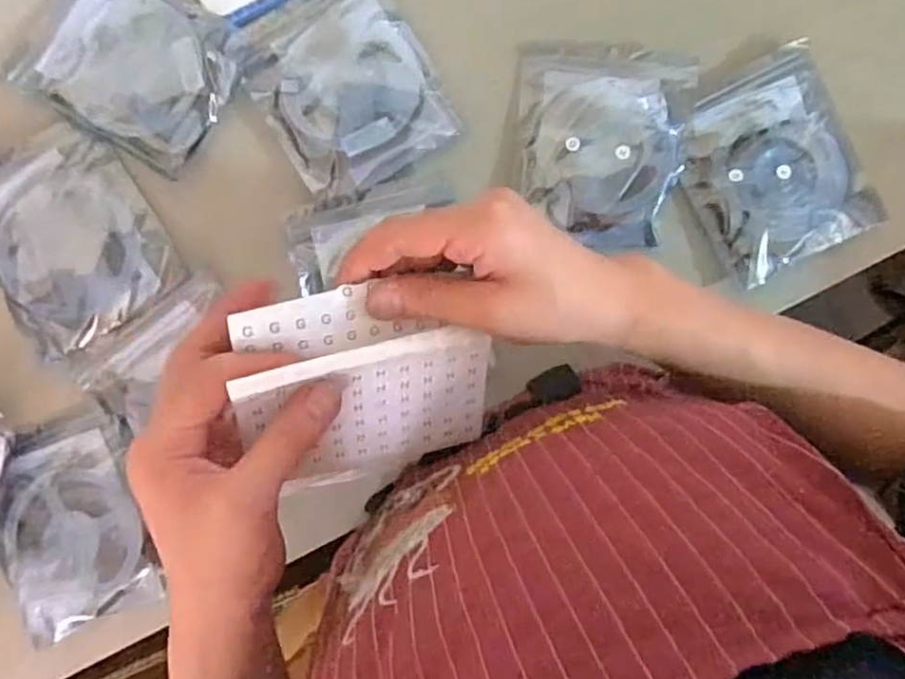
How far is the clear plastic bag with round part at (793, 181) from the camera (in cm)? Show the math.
Endpoints: (722, 66), (811, 257)
Physical size: about 15.5 cm
Size in pixels = sqrt((811 - 722)^2 + (257 - 66)^2) = 211 px
Focal length: about 690 px
Distance from the camera = focal length * physical size / size in pixels = 690 * 15.5 / 211 = 50.7 cm
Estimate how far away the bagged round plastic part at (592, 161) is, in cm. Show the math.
Endpoints: (602, 46), (602, 251)
Physical size: about 15.0 cm
Size in pixels = 251 - 46 = 205 px
Distance from the camera = focal length * physical size / size in pixels = 690 * 15.0 / 205 = 50.5 cm
